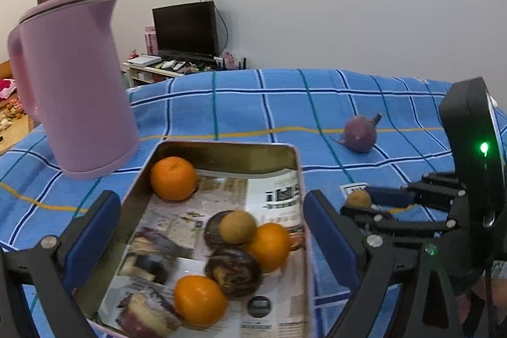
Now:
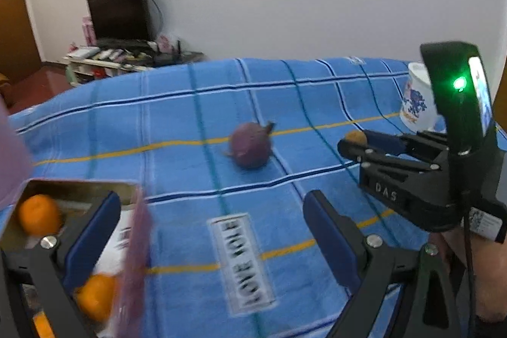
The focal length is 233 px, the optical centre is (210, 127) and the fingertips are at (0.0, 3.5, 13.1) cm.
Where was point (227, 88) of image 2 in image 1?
[333, 91]
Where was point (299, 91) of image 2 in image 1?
[385, 100]
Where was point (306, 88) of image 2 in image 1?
[389, 99]
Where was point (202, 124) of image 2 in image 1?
[316, 116]
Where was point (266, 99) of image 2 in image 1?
[362, 103]
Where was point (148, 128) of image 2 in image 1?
[271, 115]
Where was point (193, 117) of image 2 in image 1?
[310, 110]
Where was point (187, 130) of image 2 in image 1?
[305, 120]
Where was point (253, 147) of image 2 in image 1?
[366, 133]
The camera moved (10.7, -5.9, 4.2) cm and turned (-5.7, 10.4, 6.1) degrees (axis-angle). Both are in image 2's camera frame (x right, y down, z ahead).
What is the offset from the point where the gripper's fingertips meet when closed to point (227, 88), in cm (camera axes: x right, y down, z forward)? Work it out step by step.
Match in image 1: (333, 91)
Lens distortion: too large to triangulate
Estimated depth ≈ 32.9 cm
Right of the camera = (x − centre x) × depth / focal length = (227 − 210) × 32.9 / 233 = 2.4 cm
Down from the camera = (y − centre y) × depth / focal length = (88 − 127) × 32.9 / 233 = -5.5 cm
From the fingertips = (right, down, depth) − fingertips = (2.4, -5.5, 32.9) − (0.0, 3.5, 13.1) = (2.4, -9.0, 19.8) cm
Between the fingers? no
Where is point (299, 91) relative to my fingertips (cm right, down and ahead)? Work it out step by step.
Match in image 1: (385, 100)
Lens distortion: too large to triangulate
Estimated depth ≈ 33.0 cm
Right of the camera ≈ 13.4 cm
Down from the camera ≈ -5.5 cm
From the fingertips = (right, down, depth) − fingertips = (13.4, -5.5, 33.0) − (0.0, 3.5, 13.1) = (13.4, -9.0, 19.9) cm
Between the fingers? no
